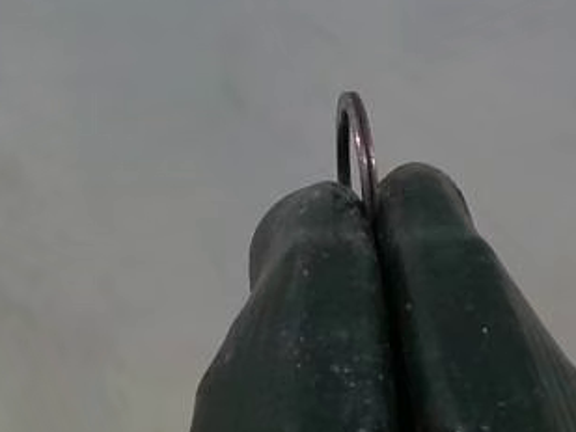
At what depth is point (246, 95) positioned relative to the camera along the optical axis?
1.025 feet

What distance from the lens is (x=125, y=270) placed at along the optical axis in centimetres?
39.4

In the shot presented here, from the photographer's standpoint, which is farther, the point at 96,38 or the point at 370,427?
the point at 96,38

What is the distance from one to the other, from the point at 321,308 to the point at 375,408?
1.1 cm

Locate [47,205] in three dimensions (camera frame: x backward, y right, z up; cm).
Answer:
(-39.2, -12.2, 0.6)

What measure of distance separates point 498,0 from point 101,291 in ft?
0.837

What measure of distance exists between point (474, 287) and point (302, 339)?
1.6cm

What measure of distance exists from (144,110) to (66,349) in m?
0.176

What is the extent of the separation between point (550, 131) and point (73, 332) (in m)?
0.286

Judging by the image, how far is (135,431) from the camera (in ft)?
1.511

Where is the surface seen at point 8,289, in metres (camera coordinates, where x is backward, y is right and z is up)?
(-0.438, -0.157, -0.041)

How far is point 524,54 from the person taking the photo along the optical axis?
26.3 centimetres

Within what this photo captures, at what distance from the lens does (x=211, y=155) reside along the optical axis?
33.5 cm

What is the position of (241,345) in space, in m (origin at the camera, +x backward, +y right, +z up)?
(-0.067, -0.004, -0.011)

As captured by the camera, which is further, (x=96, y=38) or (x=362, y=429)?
(x=96, y=38)

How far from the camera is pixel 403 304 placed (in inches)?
2.75

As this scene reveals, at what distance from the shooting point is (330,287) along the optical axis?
0.228 ft

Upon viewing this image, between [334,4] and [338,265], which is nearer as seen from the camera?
[338,265]

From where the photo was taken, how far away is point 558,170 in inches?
10.99

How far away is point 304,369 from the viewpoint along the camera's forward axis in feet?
0.201

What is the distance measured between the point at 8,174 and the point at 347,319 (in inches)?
14.05
